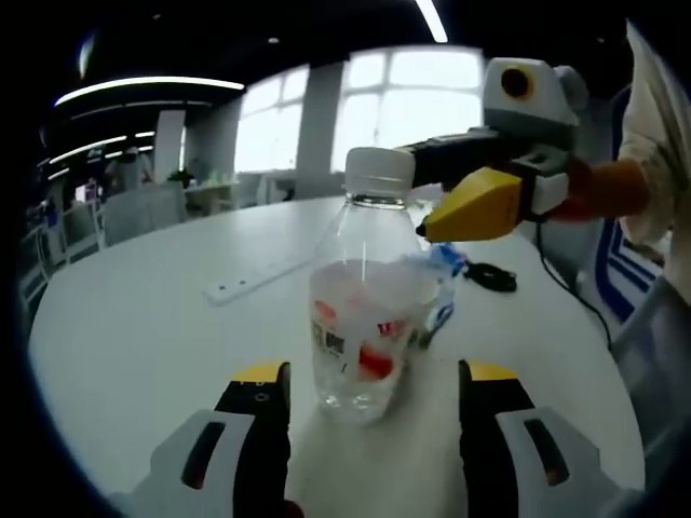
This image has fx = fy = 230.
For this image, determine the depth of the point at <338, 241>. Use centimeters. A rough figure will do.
10 centimeters.
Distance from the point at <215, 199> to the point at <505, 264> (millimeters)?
3364 millimeters.
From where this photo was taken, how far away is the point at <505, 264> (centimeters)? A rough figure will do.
53 centimeters.
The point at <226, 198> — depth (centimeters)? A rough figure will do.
251 centimeters.
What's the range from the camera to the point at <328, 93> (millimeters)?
2408 millimeters.
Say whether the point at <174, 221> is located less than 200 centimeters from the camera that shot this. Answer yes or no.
Yes.
